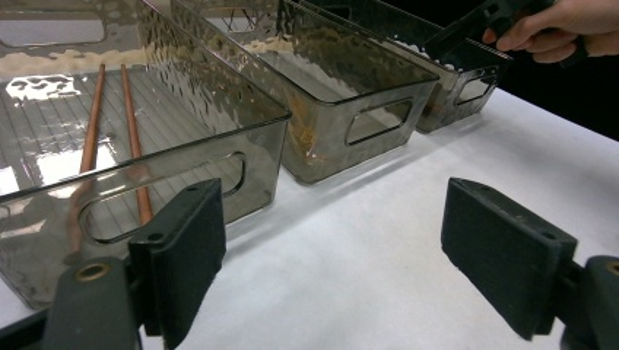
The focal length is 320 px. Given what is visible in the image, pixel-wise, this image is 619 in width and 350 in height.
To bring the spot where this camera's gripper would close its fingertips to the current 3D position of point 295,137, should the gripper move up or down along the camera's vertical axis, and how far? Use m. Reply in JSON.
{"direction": "up", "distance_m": 0.036}

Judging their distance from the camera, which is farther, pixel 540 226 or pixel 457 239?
pixel 457 239

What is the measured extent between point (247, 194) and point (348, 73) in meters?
0.239

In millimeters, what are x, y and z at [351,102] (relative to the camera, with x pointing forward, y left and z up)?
(222, -29, 51)

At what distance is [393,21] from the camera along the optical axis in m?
0.514

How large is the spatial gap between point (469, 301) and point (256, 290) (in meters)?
0.137

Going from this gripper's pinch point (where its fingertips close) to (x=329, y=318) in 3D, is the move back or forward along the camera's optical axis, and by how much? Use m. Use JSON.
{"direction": "forward", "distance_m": 0.065}

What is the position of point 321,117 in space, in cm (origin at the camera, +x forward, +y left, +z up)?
(21.7, -0.8, 4.0)

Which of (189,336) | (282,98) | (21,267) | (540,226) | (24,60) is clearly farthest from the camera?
(24,60)

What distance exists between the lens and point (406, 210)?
0.260m

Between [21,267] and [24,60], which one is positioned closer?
[21,267]

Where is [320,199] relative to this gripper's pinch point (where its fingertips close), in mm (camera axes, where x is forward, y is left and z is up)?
(138, 1, -11)

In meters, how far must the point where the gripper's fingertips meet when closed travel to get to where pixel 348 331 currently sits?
0.100

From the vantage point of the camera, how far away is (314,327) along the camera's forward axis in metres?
0.173

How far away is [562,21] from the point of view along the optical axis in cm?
29.6

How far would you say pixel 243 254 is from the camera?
200 millimetres

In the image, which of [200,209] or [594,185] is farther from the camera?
[594,185]

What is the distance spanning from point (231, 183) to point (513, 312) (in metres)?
0.159

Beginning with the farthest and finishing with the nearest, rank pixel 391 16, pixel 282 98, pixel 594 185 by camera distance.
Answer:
1. pixel 391 16
2. pixel 594 185
3. pixel 282 98

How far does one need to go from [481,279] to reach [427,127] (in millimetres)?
304

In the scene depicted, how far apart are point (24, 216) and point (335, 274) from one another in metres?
0.156

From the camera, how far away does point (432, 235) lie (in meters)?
0.243

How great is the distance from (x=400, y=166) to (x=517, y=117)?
268 millimetres

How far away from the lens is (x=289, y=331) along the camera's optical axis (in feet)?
0.553

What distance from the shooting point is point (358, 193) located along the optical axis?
0.873 ft

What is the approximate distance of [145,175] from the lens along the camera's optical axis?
5.66 inches

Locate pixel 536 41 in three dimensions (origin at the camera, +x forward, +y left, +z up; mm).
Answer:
(324, -234, 138)
